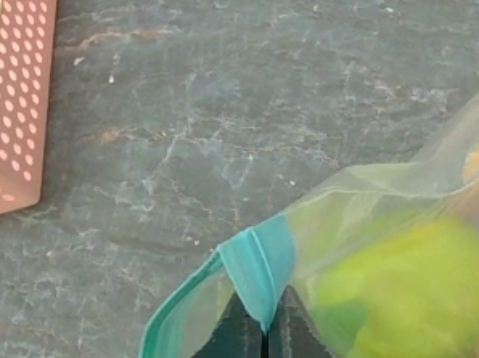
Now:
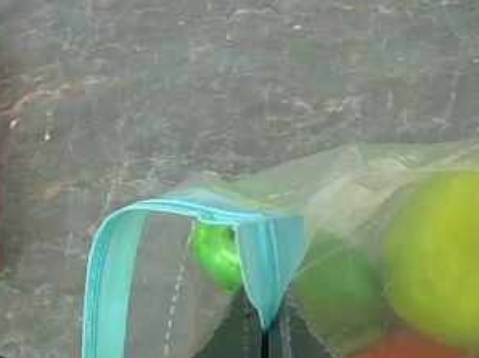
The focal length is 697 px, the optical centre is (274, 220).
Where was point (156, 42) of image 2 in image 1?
[238, 2]
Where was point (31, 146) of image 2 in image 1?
[93, 87]
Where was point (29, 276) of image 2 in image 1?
[75, 218]
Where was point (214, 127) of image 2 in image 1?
[289, 98]
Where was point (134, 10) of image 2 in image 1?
out of view
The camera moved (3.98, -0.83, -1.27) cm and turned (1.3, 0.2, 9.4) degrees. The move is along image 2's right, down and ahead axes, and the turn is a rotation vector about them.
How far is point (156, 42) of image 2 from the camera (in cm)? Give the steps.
Same point in image 1: (238, 2)
Lens distortion: small
Without the rotation = (238, 2) rotated by (-1.3, -0.2, -9.4) degrees = (202, 28)
Disparity in x = 202 - 156 = 46 px
Pixels from centre = 202 - 274 = -72 px
Depth = (focal length * move right - pixels from centre * move ahead) / disparity = (697 * 3.98 - (-72) * (-1.27)) / 46 = (2774.06 - 91.44) / 46 = 2682.62 / 46 = 58.3 cm
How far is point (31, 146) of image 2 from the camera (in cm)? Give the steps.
Same point in image 1: (93, 87)
Lens distortion: small
Without the rotation = (93, 87) rotated by (-1.3, -0.2, -9.4) degrees = (73, 135)
Disparity in x = 73 - 31 = 42 px
Pixels from centre = 73 - 274 = -201 px
Depth = (focal length * move right - pixels from centre * move ahead) / disparity = (697 * 3.98 - (-201) * (-1.27)) / 42 = (2774.06 - 255.27) / 42 = 2518.79 / 42 = 60.0 cm
